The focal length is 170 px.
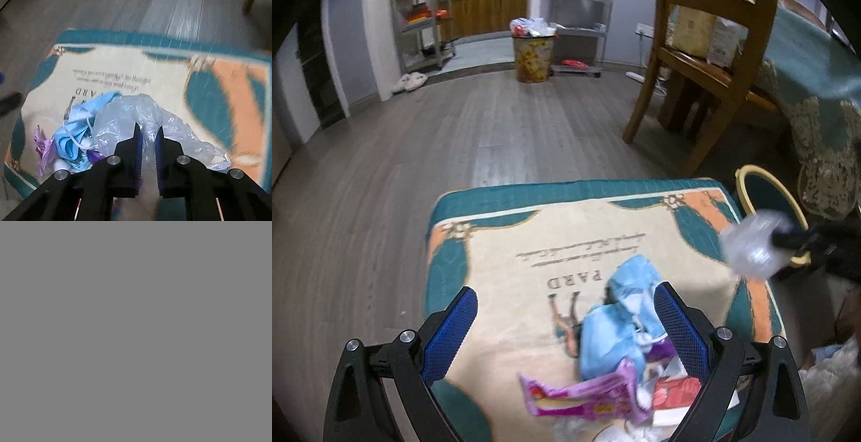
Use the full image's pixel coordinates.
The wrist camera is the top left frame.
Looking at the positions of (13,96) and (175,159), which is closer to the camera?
(175,159)

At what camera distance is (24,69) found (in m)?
0.762

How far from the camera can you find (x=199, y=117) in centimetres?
24.2

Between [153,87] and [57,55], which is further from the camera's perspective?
[57,55]

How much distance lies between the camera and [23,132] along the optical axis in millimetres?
320

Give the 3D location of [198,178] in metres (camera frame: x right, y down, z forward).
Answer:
(0.027, 0.031, 0.067)

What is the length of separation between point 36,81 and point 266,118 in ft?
1.549

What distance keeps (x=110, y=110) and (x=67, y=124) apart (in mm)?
139

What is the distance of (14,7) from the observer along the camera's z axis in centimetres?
130.2

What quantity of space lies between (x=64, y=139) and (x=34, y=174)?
13.9 centimetres

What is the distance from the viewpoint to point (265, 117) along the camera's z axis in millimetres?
205

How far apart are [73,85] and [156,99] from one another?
0.171 m

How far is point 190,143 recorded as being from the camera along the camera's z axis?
125mm

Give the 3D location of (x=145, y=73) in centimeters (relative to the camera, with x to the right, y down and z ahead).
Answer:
(1.6, -6.3, 28.9)

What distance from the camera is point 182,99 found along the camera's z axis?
0.846 ft

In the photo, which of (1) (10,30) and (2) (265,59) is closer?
(2) (265,59)

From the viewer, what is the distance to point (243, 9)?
52.8 centimetres
